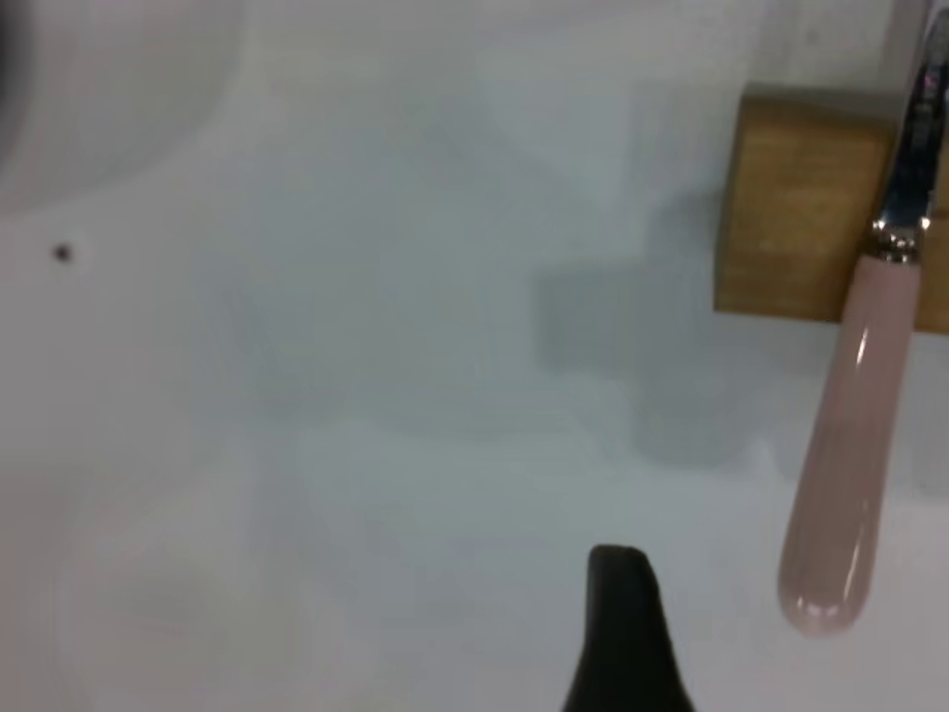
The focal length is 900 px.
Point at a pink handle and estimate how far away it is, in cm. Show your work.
Position in the image: (828, 556)
Edges: (816, 634), (878, 260)
Span in pixels = sqrt((878 - 816)**2 + (634 - 260)**2) = 379 px
Real span ~ 6.1 cm
Distance = focal length * real span / span in pixels = 900 * 6.1 / 379 = 14.5 cm
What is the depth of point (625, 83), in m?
0.170
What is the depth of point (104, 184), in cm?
20.5
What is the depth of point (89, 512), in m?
0.245
